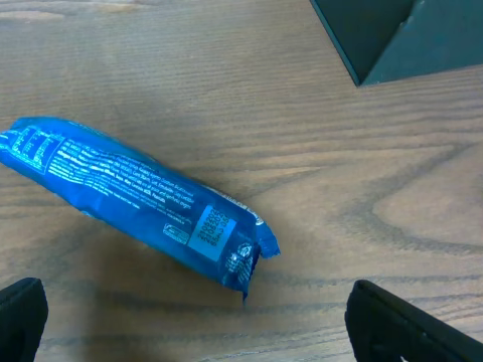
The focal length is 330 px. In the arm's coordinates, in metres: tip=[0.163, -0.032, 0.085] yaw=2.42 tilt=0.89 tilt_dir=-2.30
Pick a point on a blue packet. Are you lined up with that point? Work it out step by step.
Blue packet: at (189, 221)
Where the gripper would land, going straight down: (190, 315)
Offset right in the image: about -0.002 m
Offset up in the image: about 0.043 m
Image right, in the arm's axes = (cos(yaw), sin(yaw)) = (cos(2.42), sin(2.42)) = (-0.751, 0.661)
Image up, in the arm's axes = (-sin(yaw), cos(yaw)) = (-0.661, -0.751)
Move = offset right * image right + offset up * image up = -0.002 * (-0.751, 0.661) + 0.043 * (-0.661, -0.751) = (-0.027, -0.034) m
Target = tip + move = (0.163, -0.032) + (-0.027, -0.034) = (0.136, -0.066) m
Distance to move = sqrt((-0.027)^2 + (-0.034)^2) = 0.043 m
Lined up (within 0.02 m)? 0.043 >= 0.02, so no
